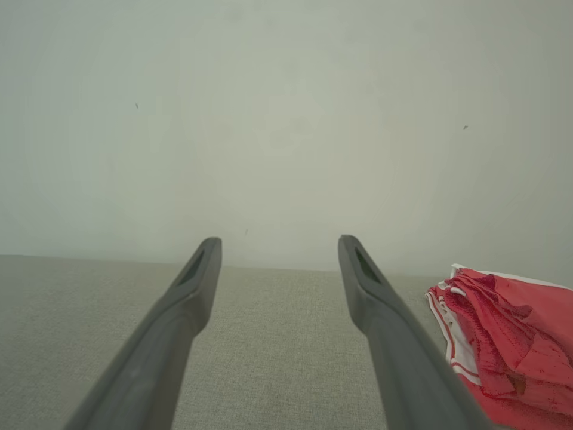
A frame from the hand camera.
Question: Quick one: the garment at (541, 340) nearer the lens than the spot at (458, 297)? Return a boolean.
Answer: true

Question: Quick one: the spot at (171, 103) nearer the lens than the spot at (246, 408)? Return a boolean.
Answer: false

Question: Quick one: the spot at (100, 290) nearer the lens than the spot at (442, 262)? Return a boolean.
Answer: true

